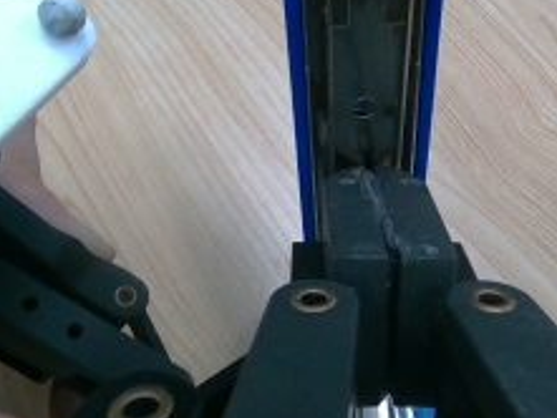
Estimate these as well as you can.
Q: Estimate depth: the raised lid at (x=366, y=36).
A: 9.4 cm
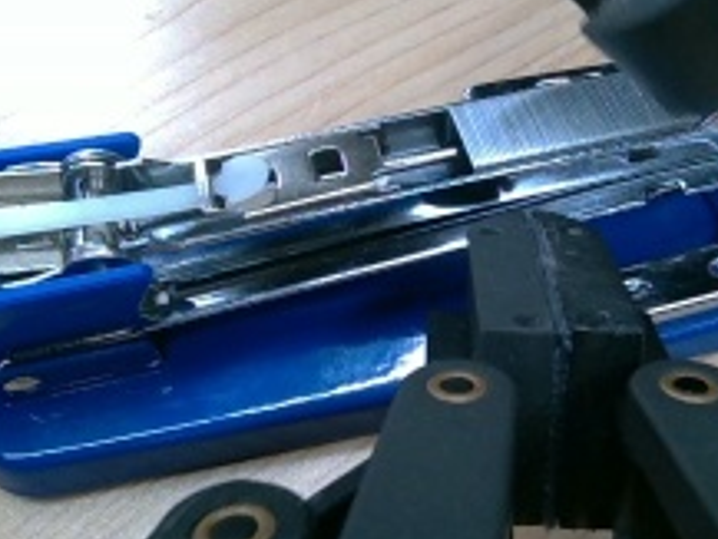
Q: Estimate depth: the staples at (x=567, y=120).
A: 9.9 cm
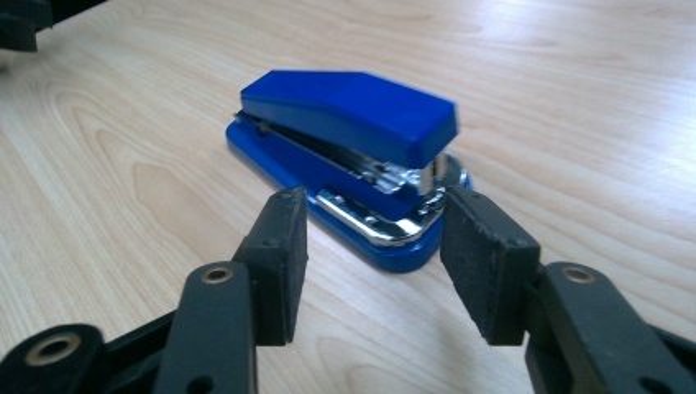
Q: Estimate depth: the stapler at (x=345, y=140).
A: 13.1 cm
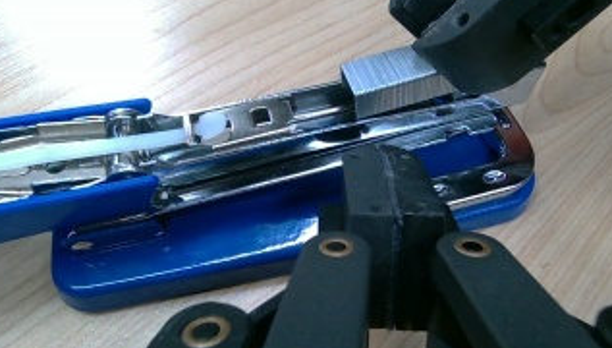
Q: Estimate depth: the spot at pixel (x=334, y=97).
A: 10.6 cm
